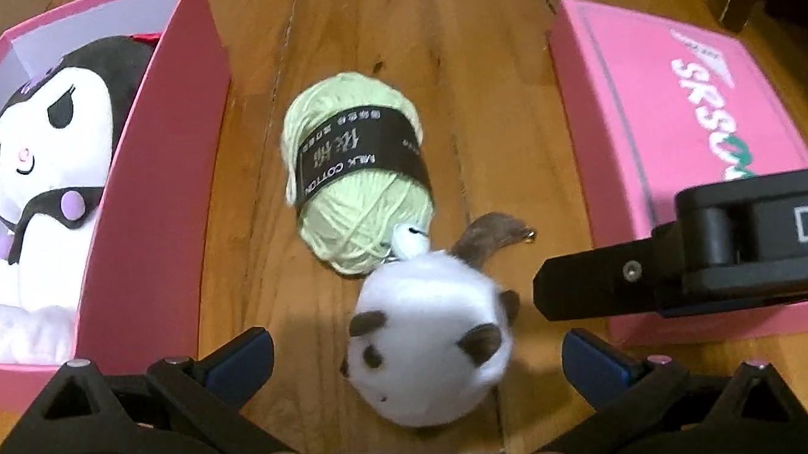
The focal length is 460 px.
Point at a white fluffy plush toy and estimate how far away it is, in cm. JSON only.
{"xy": [431, 340], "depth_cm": 16.7}
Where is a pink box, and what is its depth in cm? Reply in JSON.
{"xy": [670, 107], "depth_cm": 28.0}
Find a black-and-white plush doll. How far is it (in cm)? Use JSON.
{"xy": [50, 151], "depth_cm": 17.4}
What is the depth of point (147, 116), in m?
0.19
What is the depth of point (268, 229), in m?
0.28
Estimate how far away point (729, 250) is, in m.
0.07
